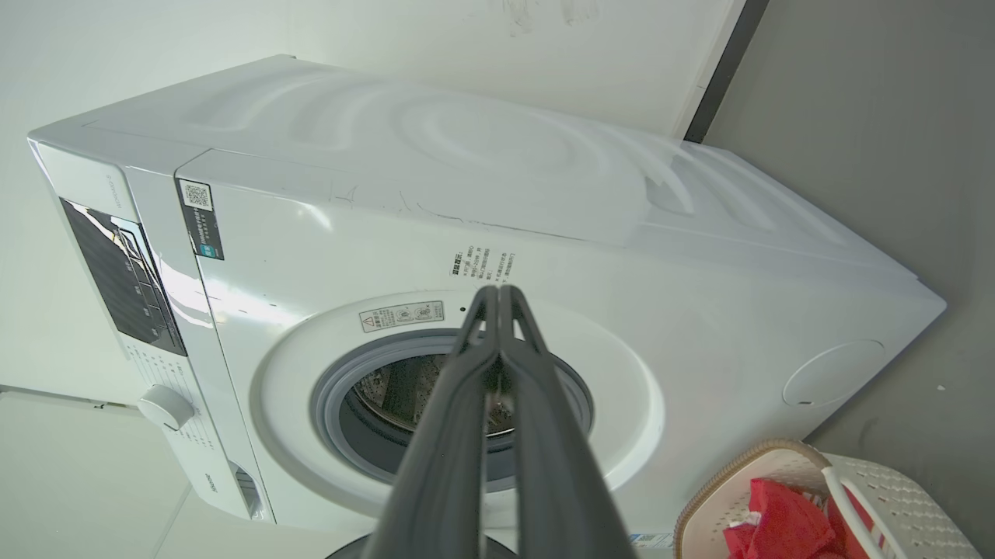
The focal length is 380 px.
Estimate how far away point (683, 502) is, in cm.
58.1
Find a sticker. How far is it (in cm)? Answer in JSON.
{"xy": [399, 315], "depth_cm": 36.9}
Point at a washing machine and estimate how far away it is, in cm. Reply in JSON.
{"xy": [301, 199], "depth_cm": 27.8}
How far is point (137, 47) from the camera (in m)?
0.741
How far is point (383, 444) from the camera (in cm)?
57.5
